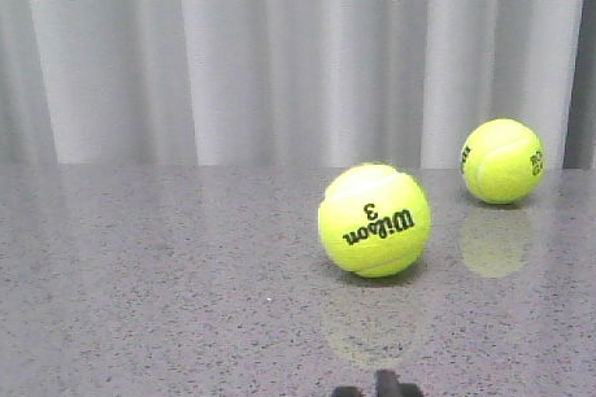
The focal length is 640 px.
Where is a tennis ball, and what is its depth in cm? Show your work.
Position in the image: (503, 161)
Opposite edges: (502, 120), (502, 203)
Size in the image = 203 − 120 = 83 px
Real size ≈ 6.2 cm
Depth = focal length × real size ÷ size in the image = 640 × 6.2 ÷ 83 = 47.8 cm
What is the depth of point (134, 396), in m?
0.267
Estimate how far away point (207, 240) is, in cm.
44.0
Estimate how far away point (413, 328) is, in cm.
32.4
